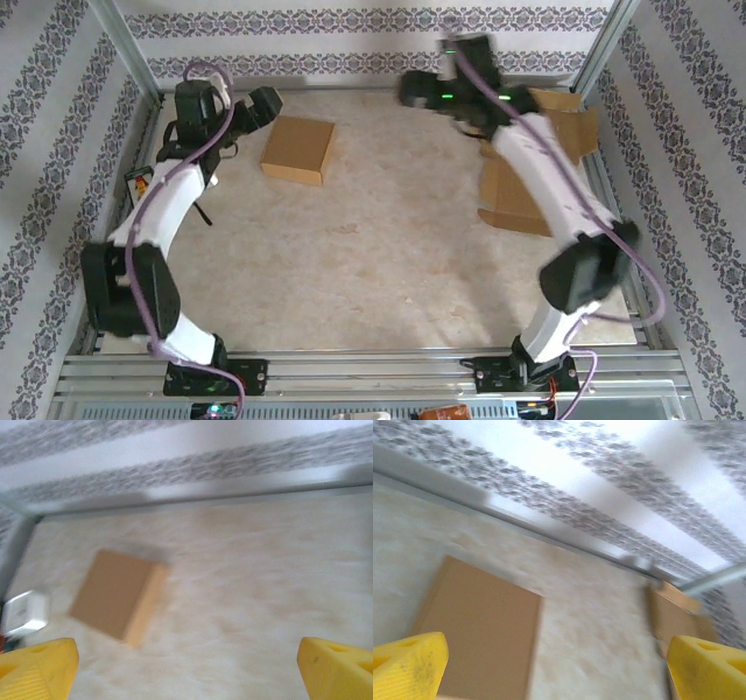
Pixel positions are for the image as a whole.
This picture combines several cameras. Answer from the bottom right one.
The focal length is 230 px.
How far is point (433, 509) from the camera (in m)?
0.366
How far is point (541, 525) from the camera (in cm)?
50.1
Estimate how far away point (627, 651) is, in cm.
49.5
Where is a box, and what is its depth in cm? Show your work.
Position in the image: (478, 630)
Edges: (415, 621), (537, 641)
Span in the image = sqrt((537 - 415)^2 + (641 - 621)^2) = 124 px
Actual span ≈ 15.0 cm
Distance = focal length * actual span / span in the image = 230 * 15.0 / 124 = 27.8 cm
